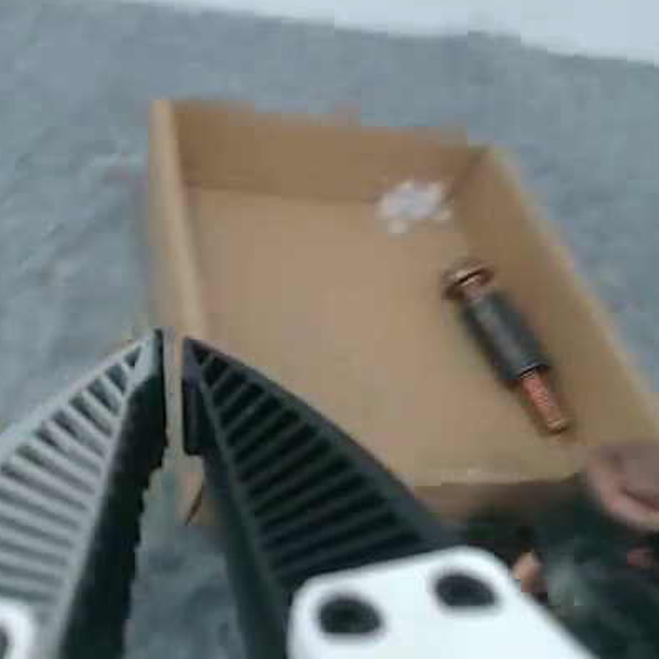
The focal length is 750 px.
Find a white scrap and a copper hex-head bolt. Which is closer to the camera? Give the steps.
White scrap: pixel (411, 202), depth ≈ 33.2 cm
Copper hex-head bolt: pixel (500, 330), depth ≈ 28.6 cm
Depths: 28.6 < 33.2
Answer: copper hex-head bolt
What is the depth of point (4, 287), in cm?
26.5
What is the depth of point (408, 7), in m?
0.467
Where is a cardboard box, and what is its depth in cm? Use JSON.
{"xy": [278, 267], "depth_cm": 29.9}
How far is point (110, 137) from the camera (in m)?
0.336
